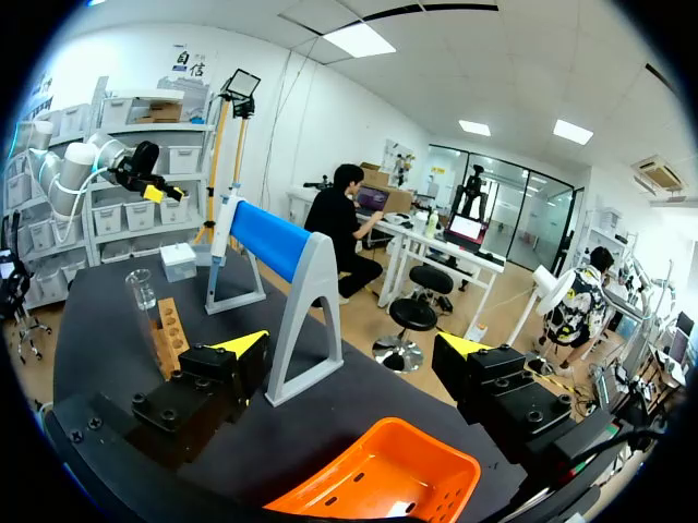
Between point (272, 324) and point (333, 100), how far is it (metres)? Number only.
3.32
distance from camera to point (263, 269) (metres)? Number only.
2.31
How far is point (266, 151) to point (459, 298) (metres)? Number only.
2.89
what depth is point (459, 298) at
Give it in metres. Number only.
2.53
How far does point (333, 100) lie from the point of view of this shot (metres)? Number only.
2.80
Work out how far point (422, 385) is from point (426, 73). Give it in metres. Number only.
3.33
